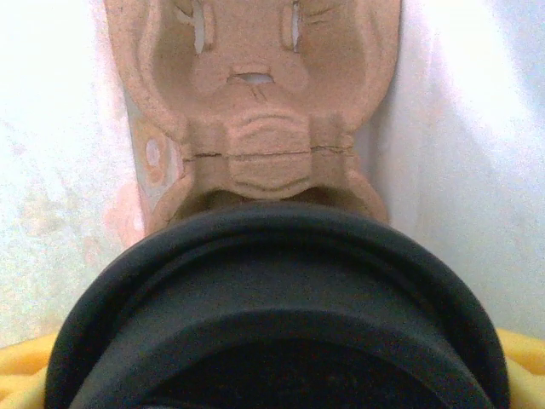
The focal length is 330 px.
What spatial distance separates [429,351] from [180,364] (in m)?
0.04

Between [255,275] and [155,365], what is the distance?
20mm

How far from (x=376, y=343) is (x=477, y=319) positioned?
2.7 centimetres

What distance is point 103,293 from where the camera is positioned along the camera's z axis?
0.196 ft

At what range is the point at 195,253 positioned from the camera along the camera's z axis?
63mm

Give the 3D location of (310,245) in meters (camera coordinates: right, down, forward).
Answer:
(0.007, 0.007, 0.062)

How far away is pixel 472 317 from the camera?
0.206 ft

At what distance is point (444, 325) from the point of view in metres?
0.07

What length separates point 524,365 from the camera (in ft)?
0.22

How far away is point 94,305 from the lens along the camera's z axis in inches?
2.36

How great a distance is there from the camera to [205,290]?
0.06m

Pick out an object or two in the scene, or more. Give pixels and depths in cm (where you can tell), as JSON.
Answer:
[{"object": "black round lid", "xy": [272, 315], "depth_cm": 4.8}, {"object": "brown pulp carrier", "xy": [255, 111]}]

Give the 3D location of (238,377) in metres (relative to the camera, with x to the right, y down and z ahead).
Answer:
(-0.006, 0.026, 0.052)

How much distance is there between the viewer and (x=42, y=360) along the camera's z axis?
0.07 m
